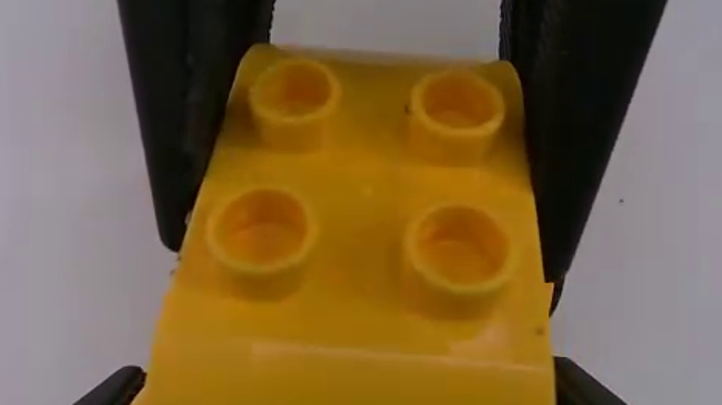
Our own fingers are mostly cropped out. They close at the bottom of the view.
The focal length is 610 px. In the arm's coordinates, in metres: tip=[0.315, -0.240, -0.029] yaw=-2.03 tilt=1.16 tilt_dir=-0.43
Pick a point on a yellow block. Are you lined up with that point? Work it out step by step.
Yellow block: at (348, 388)
Where the gripper would land, going straight down: (342, 396)
Offset right in the picture ≈ 0.003 m
Offset up in the picture ≈ -0.014 m
Picture right, in the arm's axes = (cos(yaw), sin(yaw)) = (cos(-2.03), sin(-2.03)) = (-0.443, -0.896)
Picture up, in the arm's axes = (-sin(yaw), cos(yaw)) = (0.896, -0.443)
Move = offset right × picture right + offset up × picture up = 0.003 × (-0.443, -0.896) + (-0.014) × (0.896, -0.443) = (-0.014, 0.004) m
Goal = tip + move = (0.315, -0.240) + (-0.014, 0.004) = (0.301, -0.236) m
Distance to move = √((-0.014)² + 0.004²) = 0.015 m
Lined up (within 0.02 m)? 0.015 < 0.02, so yes
